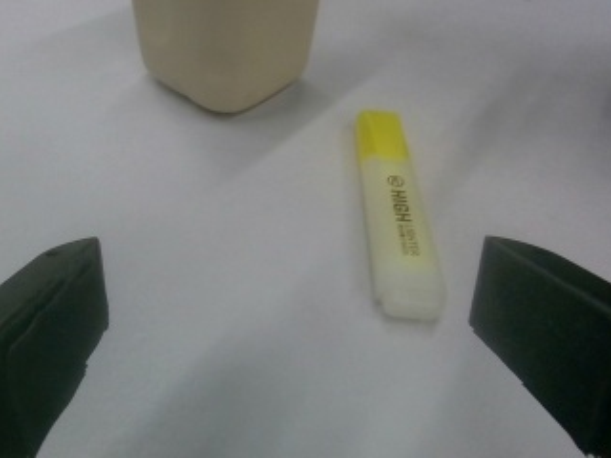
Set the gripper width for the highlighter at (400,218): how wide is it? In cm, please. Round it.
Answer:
2 centimetres
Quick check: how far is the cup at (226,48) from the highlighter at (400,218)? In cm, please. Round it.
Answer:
11 centimetres
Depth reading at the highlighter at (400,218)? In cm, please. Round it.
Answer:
17 centimetres
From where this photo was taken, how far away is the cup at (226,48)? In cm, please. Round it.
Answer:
19 centimetres
